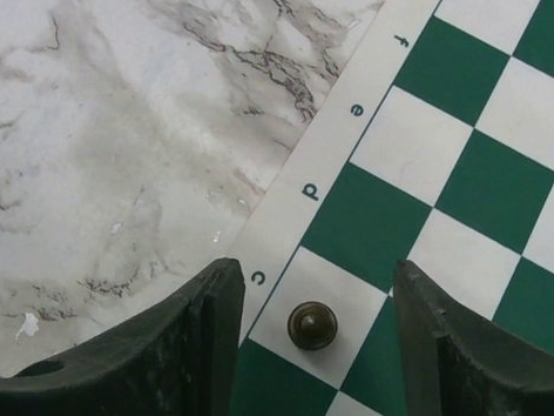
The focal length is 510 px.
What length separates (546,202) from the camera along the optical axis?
185 mm

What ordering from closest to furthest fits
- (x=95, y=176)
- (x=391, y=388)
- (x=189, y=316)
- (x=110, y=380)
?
(x=110, y=380), (x=189, y=316), (x=391, y=388), (x=95, y=176)

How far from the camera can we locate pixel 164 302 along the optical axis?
0.113 m

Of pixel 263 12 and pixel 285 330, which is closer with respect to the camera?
pixel 285 330

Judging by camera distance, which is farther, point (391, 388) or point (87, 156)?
point (87, 156)

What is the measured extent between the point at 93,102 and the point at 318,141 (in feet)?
0.293

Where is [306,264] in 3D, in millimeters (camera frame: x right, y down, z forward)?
(11, 21, 185)

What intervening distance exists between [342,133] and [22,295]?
0.425ft

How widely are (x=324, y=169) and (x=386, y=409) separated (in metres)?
0.089

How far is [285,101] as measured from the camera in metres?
0.202

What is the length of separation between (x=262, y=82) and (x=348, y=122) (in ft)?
0.125

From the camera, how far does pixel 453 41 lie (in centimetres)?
20.4

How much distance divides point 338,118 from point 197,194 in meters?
0.061

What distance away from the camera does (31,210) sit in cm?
19.8

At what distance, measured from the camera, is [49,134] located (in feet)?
0.673

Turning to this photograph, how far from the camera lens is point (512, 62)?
0.200 m

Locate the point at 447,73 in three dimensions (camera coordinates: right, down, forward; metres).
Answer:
(0.069, -0.055, 0.200)

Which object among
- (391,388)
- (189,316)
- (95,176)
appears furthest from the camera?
(95,176)

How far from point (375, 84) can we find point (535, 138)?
0.067 m

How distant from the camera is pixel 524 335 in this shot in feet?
0.569

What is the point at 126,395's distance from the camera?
2.71 inches

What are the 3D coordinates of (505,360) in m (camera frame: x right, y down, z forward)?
(0.034, 0.023, 0.073)

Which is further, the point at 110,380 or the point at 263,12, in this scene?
the point at 263,12
